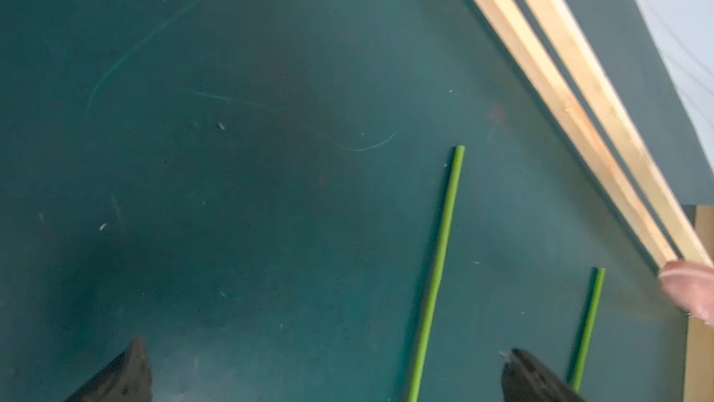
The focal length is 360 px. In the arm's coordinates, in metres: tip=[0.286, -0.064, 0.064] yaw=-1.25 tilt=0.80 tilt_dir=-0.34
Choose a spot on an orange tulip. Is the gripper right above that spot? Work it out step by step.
Orange tulip: pixel (434, 290)
Where the gripper would land: (251, 319)
Error right in the image ≈ 0.103 m
Error up in the image ≈ 0.002 m
Image right, in the arm's axes = (cos(yaw), sin(yaw)) = (cos(-1.25), sin(-1.25)) = (0.315, -0.949)
Image up, in the arm's axes = (-sin(yaw), cos(yaw)) = (0.949, 0.315)
Move = error right × image right + error up × image up = 0.103 × (0.315, -0.949) + 0.002 × (0.949, 0.315) = (0.034, -0.097) m
New position = tip + move = (0.286, -0.064) + (0.034, -0.097) = (0.320, -0.161) m
Distance to move = √(0.034² + (-0.097)²) = 0.103 m
Lined up (within 0.02 m)? 0.103 ≥ 0.02, so no
